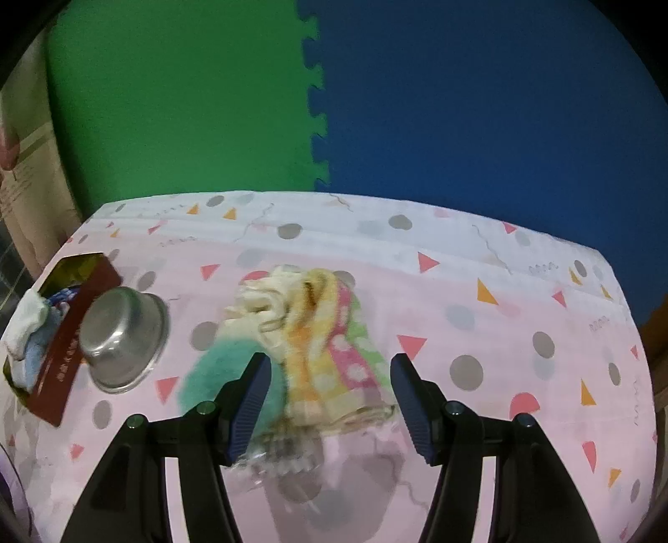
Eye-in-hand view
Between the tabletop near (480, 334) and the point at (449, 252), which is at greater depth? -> The point at (449, 252)
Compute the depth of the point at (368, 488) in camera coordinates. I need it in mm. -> About 131 millimeters
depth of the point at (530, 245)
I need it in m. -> About 0.279 meters
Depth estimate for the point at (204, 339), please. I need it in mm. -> About 213 millimeters
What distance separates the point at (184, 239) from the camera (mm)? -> About 315 millimeters
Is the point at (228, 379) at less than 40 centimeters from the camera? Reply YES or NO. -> YES
